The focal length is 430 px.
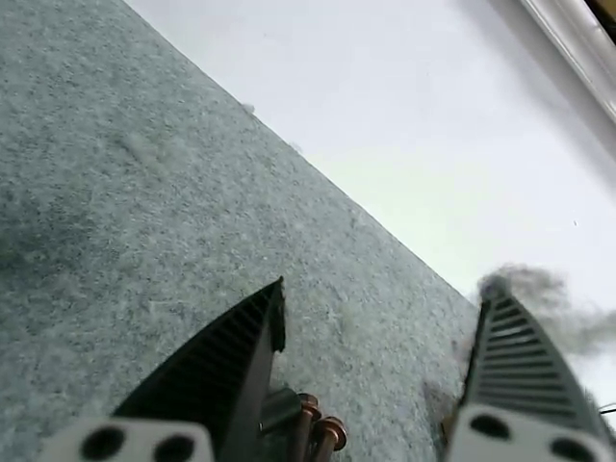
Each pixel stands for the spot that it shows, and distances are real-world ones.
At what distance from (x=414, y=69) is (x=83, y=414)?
377 millimetres

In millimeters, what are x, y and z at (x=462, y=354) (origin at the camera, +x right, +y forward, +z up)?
(161, 451, -127)

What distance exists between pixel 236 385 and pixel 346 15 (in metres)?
0.378

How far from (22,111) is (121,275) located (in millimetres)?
112

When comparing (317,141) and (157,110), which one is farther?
(317,141)

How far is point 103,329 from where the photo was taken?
0.201 m

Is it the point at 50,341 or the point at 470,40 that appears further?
the point at 470,40

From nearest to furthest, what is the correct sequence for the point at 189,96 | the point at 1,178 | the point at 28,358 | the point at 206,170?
the point at 28,358
the point at 1,178
the point at 206,170
the point at 189,96

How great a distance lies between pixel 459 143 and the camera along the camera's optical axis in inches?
17.40

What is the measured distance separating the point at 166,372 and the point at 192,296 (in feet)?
0.522

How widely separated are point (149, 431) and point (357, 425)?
0.763 ft

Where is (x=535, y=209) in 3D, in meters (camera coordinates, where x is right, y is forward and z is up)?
(0.248, 0.474, 0.025)

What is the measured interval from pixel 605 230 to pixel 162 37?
1.654ft

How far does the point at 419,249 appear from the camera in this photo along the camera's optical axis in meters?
0.518

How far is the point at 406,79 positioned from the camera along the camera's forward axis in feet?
1.359

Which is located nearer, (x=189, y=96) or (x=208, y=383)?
(x=208, y=383)

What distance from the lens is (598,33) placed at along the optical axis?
1.250 ft

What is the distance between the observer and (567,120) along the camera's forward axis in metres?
0.420

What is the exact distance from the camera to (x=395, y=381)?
338mm

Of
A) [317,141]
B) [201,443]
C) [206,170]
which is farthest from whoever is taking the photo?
[317,141]

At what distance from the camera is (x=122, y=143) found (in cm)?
28.5

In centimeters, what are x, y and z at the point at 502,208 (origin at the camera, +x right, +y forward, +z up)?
(21.4, 47.7, 2.6)

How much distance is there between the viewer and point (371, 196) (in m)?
0.486
